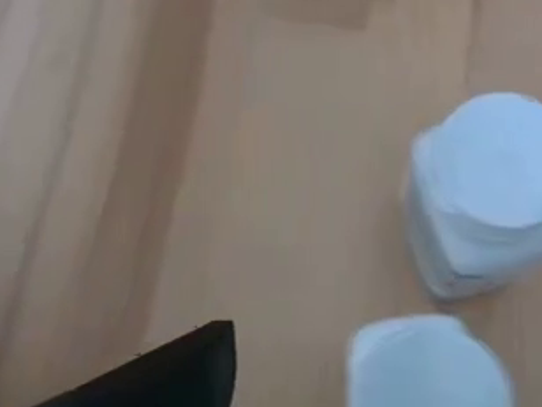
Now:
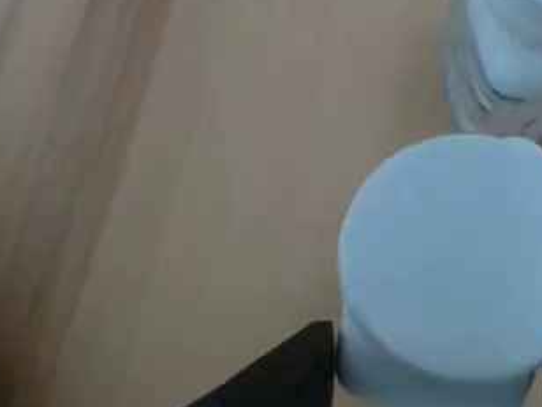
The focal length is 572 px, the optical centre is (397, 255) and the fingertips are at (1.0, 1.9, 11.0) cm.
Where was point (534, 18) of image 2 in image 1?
[478, 229]
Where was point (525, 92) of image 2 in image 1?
[479, 271]
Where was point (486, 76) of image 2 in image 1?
[448, 262]
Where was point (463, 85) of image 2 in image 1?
[429, 257]
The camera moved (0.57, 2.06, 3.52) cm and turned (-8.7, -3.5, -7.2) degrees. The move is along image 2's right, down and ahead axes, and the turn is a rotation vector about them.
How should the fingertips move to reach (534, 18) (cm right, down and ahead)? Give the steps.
In image 1: (478, 229)
Lens distortion: small
With the camera's turn undone = (478, 229) rotated by (8.7, 3.5, 7.2) degrees = (524, 153)
Disparity in y = 153 - 18 = 135 px
Pixels from centre = 153 - 255 = -102 px
Depth = (focal length * move down - pixels from centre * move ahead) / disparity = (572 * 2.06 - (-102) * 3.52) / 135 = (1178.32 - (-359.04)) / 135 = 1537.36 / 135 = 11.4 cm
Right of the camera = (x - centre x) * depth / focal length = (534 - 397) * 11.4 / 572 = 2.7 cm
Down from the camera = (y - centre y) * depth / focal length = (18 - 255) * 11.4 / 572 = -4.7 cm
Offset = (right, down, depth) - fingertips = (2.7, -4.7, 11.4) - (1.0, 1.9, 11.0) = (1.7, -6.6, 0.4) cm
Between the fingers? no
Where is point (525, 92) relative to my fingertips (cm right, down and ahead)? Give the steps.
In image 1: (479, 271)
Lens distortion: small
With the camera's turn undone = (479, 271) rotated by (8.7, 3.5, 7.2) degrees = (518, 196)
Disparity in y = 196 - 92 = 104 px
Pixels from centre = 196 - 255 = -59 px
Depth = (focal length * move down - pixels from centre * move ahead) / disparity = (572 * 2.06 - (-59) * 3.52) / 104 = (1178.32 - (-207.68)) / 104 = 1386 / 104 = 13.3 cm
Right of the camera = (x - centre x) * depth / focal length = (525 - 397) * 13.3 / 572 = 3.0 cm
Down from the camera = (y - centre y) * depth / focal length = (92 - 255) * 13.3 / 572 = -3.8 cm
Offset = (right, down, depth) - fingertips = (3.0, -3.8, 13.3) - (1.0, 1.9, 11.0) = (2.0, -5.7, 2.3) cm
Between the fingers? no
